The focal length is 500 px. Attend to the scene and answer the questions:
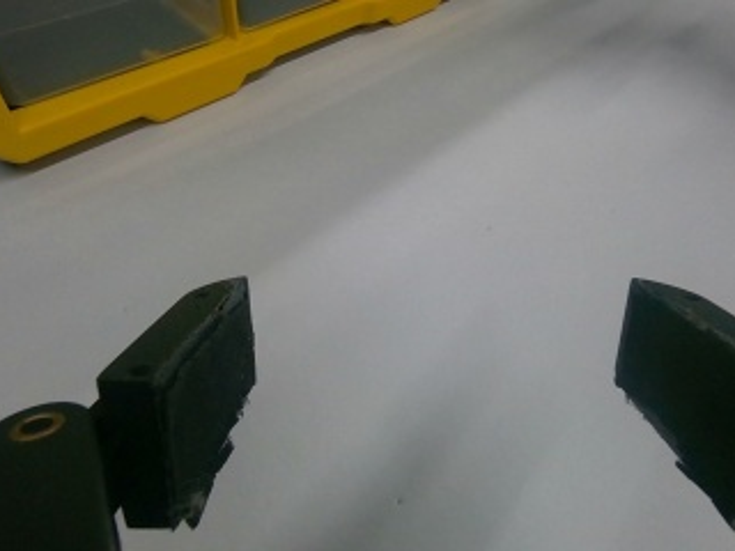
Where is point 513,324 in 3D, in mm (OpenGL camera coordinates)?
(63, -21, -213)

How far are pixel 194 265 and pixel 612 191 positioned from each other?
0.731 feet

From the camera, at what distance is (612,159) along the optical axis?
29.1 centimetres

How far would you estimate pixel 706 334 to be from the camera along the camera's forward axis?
0.243ft

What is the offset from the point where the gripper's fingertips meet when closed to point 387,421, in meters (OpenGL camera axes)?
(-0.008, -0.046, -0.069)

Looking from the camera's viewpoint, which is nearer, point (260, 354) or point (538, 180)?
point (260, 354)

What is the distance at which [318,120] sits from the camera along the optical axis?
0.288 metres

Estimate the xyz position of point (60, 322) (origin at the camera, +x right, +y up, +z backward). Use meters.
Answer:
(-0.117, -0.018, -0.196)

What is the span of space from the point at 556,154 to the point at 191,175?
20.3cm

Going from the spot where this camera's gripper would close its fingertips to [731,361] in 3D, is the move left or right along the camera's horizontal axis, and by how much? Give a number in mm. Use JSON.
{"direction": "right", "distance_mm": 37}

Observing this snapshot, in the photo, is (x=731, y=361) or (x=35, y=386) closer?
(x=731, y=361)

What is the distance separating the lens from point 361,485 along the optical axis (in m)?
0.167

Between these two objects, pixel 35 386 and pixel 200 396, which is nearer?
pixel 200 396

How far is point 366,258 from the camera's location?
0.749 feet

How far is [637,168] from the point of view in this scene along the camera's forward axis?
28.8 cm

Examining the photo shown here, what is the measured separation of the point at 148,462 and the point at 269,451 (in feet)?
0.369

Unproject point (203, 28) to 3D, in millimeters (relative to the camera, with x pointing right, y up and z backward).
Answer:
(-88, 134, -273)

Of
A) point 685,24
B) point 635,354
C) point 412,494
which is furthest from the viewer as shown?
point 685,24

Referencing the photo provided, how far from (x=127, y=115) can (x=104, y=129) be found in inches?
0.52

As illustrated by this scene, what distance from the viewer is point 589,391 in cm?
19.6

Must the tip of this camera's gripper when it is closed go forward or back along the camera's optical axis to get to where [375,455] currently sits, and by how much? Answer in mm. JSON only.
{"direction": "forward", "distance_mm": 61}

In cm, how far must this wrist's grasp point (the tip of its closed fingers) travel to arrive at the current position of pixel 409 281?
10.9

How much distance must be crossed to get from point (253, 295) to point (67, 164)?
0.122m

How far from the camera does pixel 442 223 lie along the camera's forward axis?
0.246 meters

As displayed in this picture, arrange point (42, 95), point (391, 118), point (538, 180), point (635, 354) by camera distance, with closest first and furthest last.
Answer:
point (635, 354), point (42, 95), point (538, 180), point (391, 118)

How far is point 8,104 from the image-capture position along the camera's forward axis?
0.227m

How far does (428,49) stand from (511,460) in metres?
0.286
